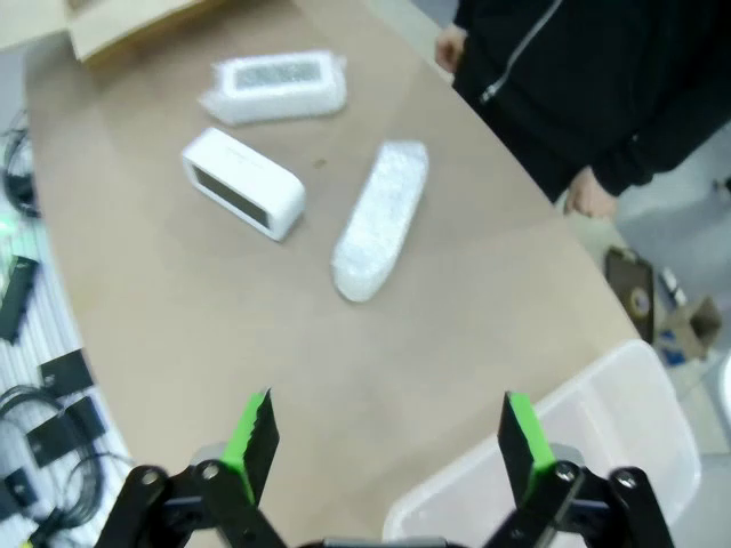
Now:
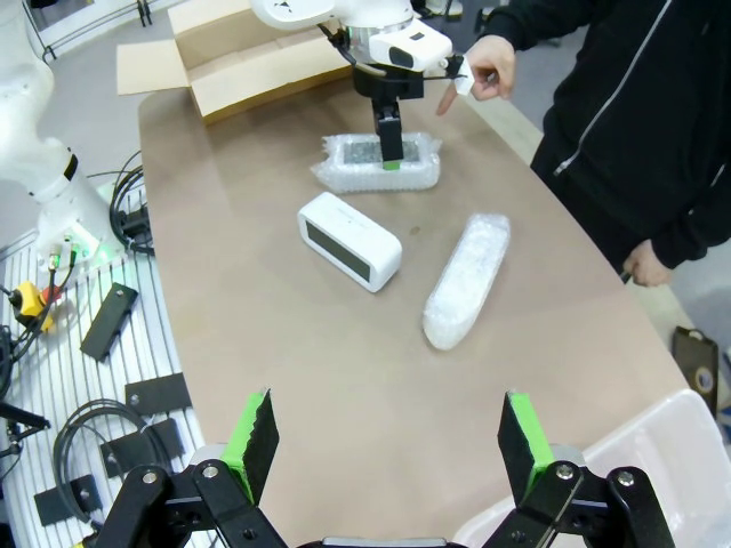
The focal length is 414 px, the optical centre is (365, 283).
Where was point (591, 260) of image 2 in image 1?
[522, 189]
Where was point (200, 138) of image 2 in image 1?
[84, 84]
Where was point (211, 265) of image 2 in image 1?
[99, 226]
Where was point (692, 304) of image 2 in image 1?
[625, 224]
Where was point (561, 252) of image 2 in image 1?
[488, 181]
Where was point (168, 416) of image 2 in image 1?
[83, 394]
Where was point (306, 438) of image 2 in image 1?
[218, 414]
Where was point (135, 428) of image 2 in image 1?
[54, 412]
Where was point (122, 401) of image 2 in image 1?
[37, 384]
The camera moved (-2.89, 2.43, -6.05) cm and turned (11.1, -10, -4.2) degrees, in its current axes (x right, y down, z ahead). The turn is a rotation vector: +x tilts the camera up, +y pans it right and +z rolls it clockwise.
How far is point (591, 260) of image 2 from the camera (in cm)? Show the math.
Same point in image 1: (522, 189)
Lens distortion: too large to triangulate
Estimated depth ≈ 54.4 cm
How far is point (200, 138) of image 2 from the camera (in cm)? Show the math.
Same point in image 1: (84, 84)
Lens distortion: too large to triangulate
Estimated depth ≈ 68.1 cm
